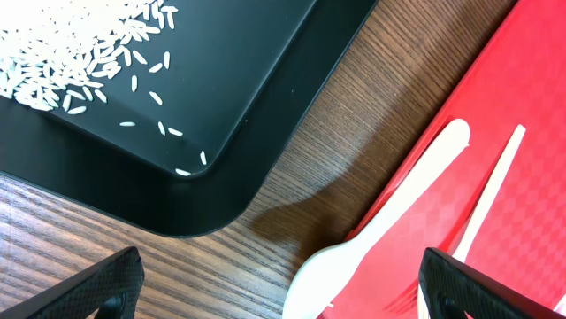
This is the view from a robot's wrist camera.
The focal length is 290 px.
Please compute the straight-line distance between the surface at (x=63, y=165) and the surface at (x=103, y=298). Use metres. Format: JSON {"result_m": 0.054}
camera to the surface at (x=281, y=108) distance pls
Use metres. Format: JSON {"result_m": 0.119}
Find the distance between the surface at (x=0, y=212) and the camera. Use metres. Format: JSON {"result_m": 0.122}
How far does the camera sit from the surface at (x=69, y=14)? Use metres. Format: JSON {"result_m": 0.111}
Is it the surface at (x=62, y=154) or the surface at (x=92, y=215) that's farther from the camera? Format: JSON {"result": "surface at (x=92, y=215)"}
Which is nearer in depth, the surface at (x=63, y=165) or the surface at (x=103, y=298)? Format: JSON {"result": "surface at (x=103, y=298)"}
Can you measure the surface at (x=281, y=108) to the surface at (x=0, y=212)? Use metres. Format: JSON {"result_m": 0.128}
